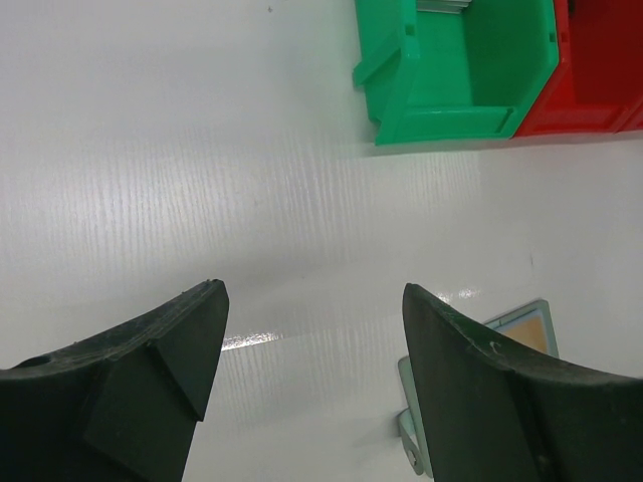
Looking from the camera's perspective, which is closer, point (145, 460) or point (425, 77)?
point (145, 460)

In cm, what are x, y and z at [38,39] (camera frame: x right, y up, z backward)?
(-17.4, 12.5, -23.6)

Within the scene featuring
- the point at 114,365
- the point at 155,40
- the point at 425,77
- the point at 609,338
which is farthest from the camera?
the point at 609,338

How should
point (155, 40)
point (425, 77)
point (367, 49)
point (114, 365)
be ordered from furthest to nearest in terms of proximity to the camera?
point (425, 77)
point (367, 49)
point (155, 40)
point (114, 365)

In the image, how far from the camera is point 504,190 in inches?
13.68

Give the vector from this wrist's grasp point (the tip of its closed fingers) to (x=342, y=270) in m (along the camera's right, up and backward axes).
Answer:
(0.017, -0.003, -0.148)

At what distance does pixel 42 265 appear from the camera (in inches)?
9.28

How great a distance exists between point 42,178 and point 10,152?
0.072 ft

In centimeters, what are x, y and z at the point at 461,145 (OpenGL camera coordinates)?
(11.5, 8.5, -33.2)

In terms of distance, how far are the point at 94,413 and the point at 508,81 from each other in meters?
0.326

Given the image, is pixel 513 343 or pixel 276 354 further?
pixel 276 354

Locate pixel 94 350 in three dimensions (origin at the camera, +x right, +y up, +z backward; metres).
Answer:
(-0.047, -0.022, -0.080)

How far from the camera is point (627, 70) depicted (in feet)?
1.072

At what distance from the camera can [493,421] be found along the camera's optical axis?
2.60 inches

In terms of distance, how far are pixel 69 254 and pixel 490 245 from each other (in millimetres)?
319

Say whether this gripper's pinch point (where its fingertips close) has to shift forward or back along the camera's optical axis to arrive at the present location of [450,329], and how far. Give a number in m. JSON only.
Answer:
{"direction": "back", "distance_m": 0.055}

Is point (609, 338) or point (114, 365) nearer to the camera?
point (114, 365)

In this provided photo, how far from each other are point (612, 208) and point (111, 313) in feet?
1.494

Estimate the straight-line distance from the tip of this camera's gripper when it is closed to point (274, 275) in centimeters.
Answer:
13.5

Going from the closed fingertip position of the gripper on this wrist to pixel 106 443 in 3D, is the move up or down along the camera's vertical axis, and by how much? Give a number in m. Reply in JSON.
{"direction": "down", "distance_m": 0.020}

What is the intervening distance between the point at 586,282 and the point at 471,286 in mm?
136

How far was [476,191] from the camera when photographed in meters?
0.337

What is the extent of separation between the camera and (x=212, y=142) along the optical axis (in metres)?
0.267

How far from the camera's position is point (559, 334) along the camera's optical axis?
14.52 inches

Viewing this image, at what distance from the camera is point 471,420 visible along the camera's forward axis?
0.076 m

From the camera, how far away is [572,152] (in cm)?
37.3

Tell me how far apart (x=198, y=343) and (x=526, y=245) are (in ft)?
1.072
